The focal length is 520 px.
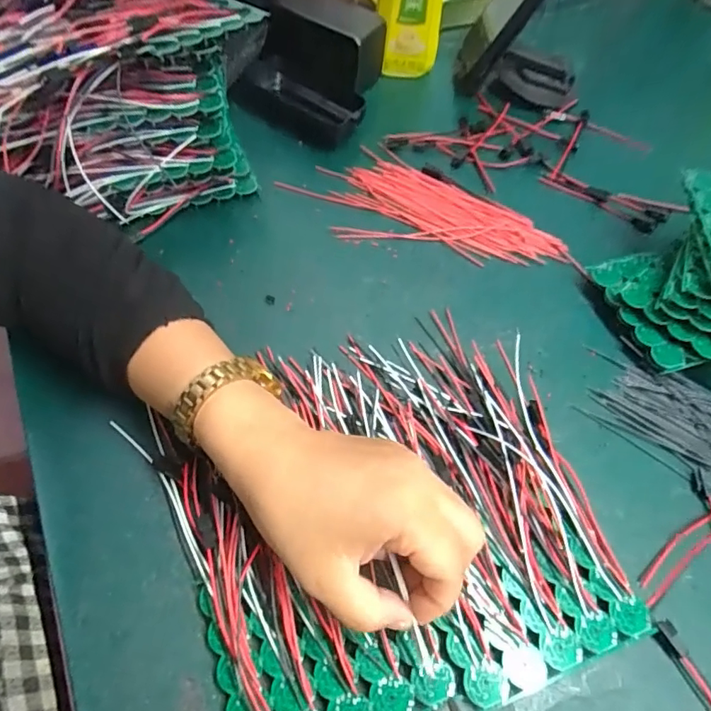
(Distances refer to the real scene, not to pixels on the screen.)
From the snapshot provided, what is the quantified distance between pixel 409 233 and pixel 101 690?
367mm

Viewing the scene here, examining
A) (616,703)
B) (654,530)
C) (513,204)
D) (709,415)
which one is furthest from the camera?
(513,204)

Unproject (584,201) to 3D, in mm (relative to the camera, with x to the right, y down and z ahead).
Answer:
(190, -124, 467)

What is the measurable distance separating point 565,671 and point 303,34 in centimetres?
54.3

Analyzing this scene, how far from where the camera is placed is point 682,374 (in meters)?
0.359

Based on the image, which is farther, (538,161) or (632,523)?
(538,161)

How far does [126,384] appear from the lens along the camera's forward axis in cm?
28.8

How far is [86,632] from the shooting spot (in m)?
0.242

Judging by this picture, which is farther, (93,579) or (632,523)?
(632,523)

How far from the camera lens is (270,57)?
52.5 centimetres

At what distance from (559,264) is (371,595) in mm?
307

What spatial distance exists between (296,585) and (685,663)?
203mm

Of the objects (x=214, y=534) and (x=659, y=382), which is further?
(x=659, y=382)

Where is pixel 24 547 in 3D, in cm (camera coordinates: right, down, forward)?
(-23.0, 13.4, 33.4)

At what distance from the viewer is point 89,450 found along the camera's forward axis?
30.4 centimetres

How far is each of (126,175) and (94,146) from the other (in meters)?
0.027

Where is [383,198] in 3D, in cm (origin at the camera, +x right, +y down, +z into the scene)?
(2.1, -12.7, 46.0)

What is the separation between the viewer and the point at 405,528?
208 millimetres

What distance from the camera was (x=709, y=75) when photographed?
0.692 metres

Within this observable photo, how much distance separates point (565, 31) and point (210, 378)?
2.040 feet

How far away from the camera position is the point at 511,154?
49.8 cm

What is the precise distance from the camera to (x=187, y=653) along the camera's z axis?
0.241 m

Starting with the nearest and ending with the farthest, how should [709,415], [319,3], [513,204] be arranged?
[709,415], [513,204], [319,3]
